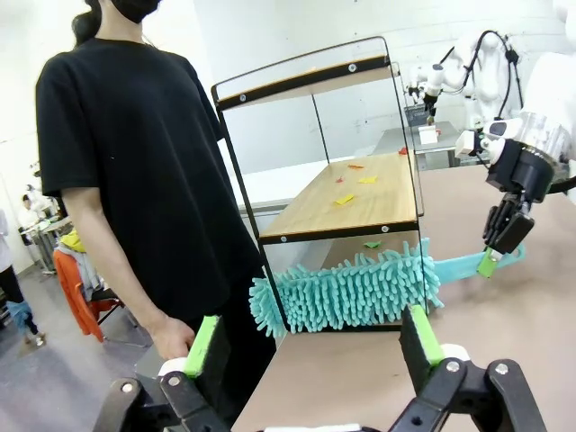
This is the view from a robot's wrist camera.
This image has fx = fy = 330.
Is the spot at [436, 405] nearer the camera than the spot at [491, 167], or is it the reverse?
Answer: the spot at [436, 405]
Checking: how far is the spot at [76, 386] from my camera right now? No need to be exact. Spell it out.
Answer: sixty-four inches
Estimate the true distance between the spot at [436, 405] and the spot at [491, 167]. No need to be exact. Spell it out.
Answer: sixteen inches
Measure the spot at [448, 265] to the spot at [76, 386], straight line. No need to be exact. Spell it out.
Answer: ninety inches
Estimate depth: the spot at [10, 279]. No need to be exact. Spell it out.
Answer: seventy-seven inches
